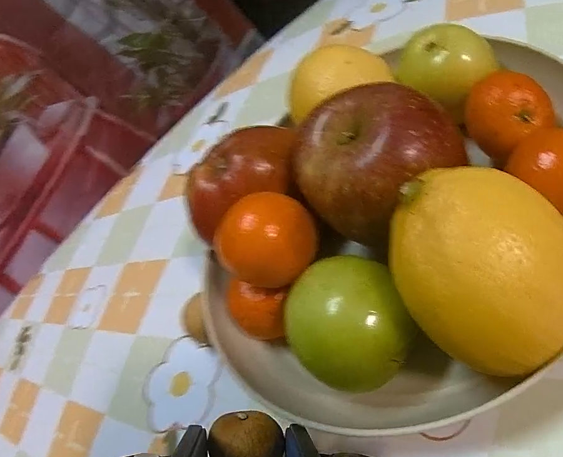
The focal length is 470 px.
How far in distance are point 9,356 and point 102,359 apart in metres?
0.187

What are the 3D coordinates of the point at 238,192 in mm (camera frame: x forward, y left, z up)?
(189, 17, 15)

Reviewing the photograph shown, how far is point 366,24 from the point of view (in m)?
0.322

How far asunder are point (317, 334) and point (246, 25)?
4.035 ft

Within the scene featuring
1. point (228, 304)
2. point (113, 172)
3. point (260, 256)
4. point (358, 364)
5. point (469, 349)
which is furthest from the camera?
point (113, 172)

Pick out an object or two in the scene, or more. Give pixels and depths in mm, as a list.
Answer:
- small brown round fruit (245, 447): 117 mm

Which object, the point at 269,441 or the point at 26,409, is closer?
the point at 269,441

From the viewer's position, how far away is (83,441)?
249 millimetres

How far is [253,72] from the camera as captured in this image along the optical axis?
1.266ft

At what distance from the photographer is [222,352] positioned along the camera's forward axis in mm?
182

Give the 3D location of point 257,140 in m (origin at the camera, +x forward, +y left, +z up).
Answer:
(0.192, 0.010, 0.037)

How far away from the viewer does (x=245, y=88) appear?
0.374 metres

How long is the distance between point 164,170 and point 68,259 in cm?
13.3

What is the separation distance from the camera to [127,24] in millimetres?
948

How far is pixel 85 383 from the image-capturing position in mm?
282

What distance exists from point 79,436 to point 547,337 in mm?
271

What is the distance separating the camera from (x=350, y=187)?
0.149m

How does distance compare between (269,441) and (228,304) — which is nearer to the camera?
(269,441)
